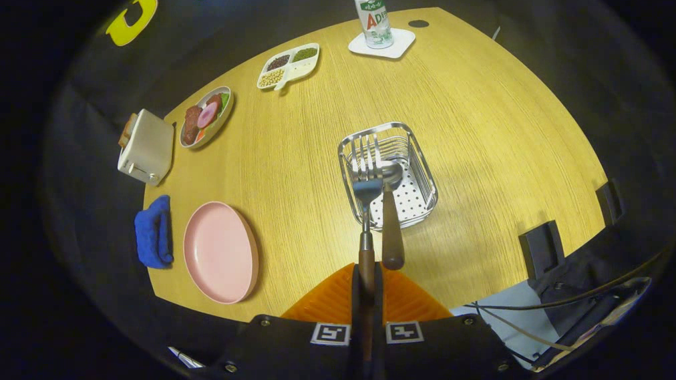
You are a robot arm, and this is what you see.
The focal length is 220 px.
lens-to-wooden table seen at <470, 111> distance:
11 in.
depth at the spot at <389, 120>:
13 in.
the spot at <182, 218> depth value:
17 in.
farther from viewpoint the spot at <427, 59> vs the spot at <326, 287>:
The spot at <427, 59>.
